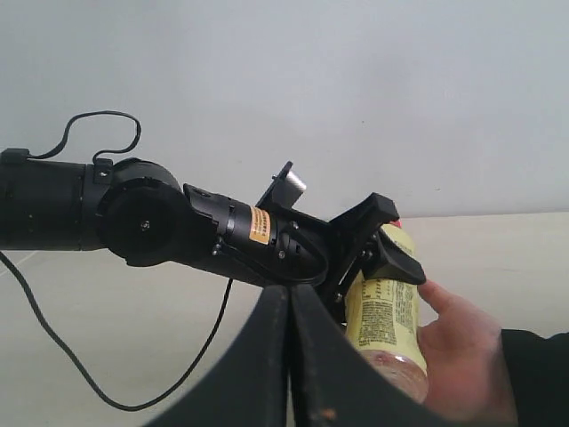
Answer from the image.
depth from camera for the point at (439, 362)
Report lengths in inches. about 11.7 inches
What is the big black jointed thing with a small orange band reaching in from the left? It is a robot arm.
Please report the distance between the lens and the point at (539, 401). Report lengths in inches. about 9.9 inches
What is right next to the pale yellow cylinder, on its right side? A person's hand is next to the yellow cylinder.
Report the point-to-point distance between the point at (169, 233) and the bottle seen at (385, 326). Report lengths in inches. about 6.0 inches
distance camera the bottle seen at (385, 326)
Report lengths in inches. about 10.9 inches
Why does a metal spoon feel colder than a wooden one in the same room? Metal conducts heat away from your hand faster than wood does.
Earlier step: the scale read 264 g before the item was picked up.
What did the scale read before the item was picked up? The scale read 264 g.
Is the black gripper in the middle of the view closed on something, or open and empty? It is closed on a pale yellow cylindrical object.
